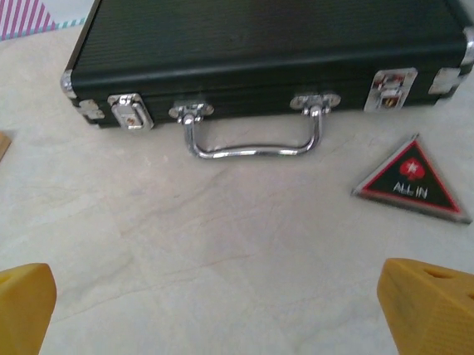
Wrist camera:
If the photo were rotated 180 degrees, which side would the triangular badge located at (411, 182) end up on, right or left?
Left
Seen from the camera, which direction should I sweep my arm to get from the triangular badge located at (411, 182) over to the chrome handle located at (251, 134): left or right?
Left
